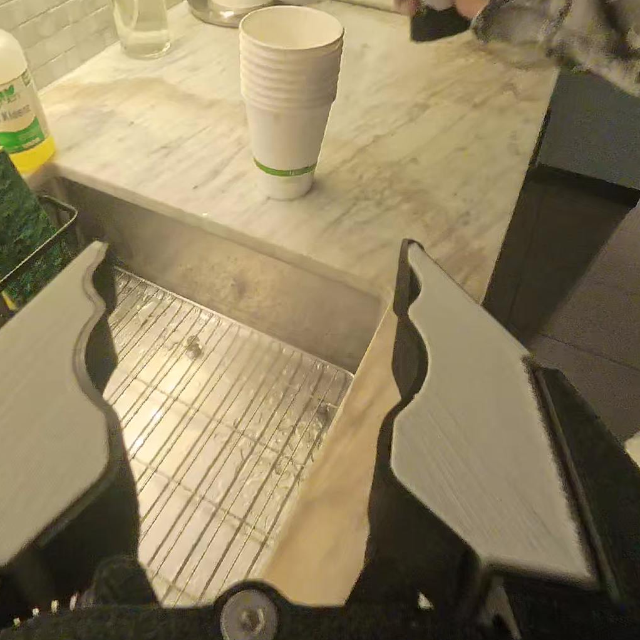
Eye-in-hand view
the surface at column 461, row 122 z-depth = 65.8 cm
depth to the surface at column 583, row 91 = 171.4 cm
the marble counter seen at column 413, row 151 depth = 61.3 cm
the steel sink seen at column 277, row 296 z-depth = 56.5 cm
